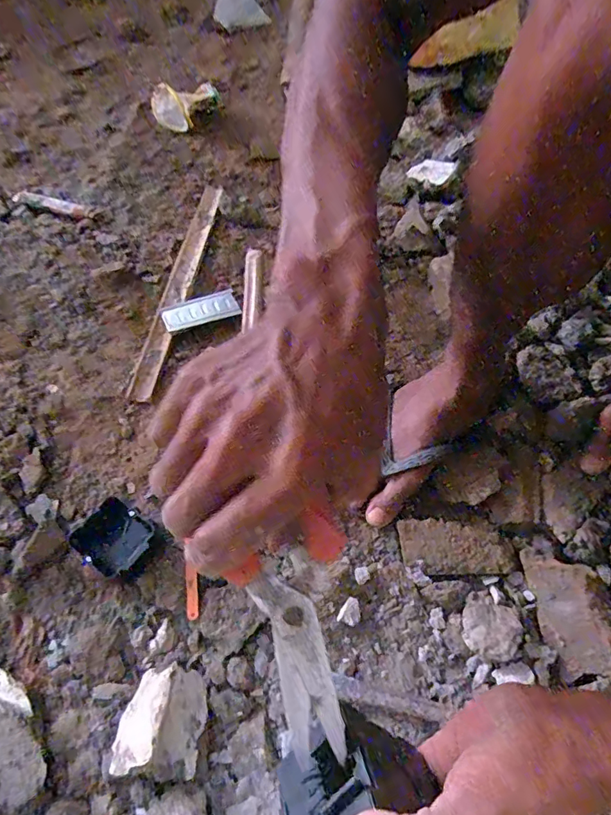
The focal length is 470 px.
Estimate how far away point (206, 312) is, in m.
0.61
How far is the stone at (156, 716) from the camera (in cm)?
42.6
